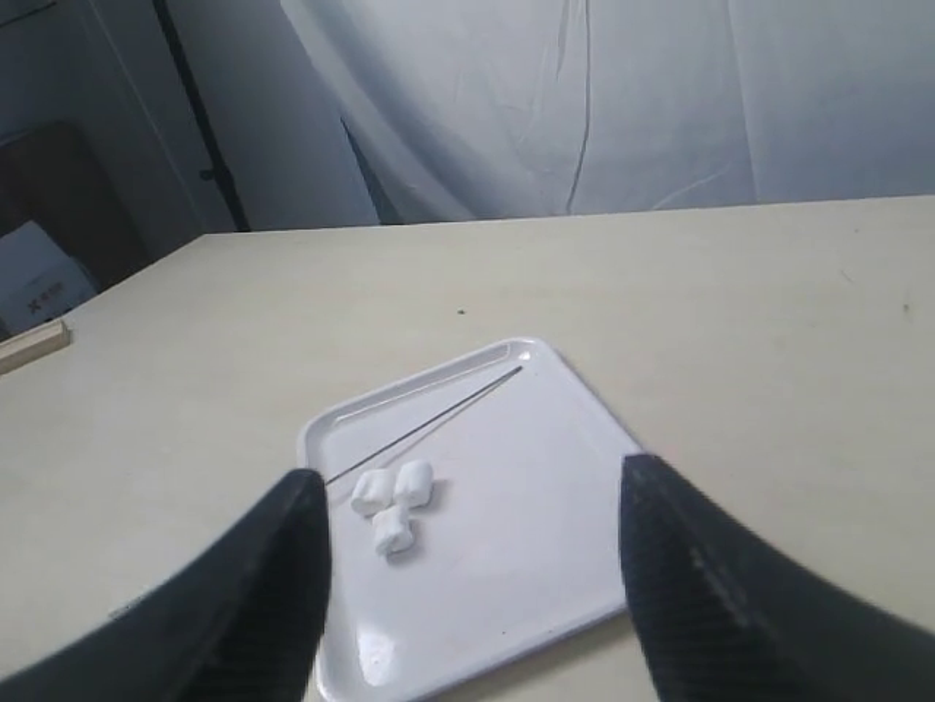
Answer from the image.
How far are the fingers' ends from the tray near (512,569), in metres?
0.264
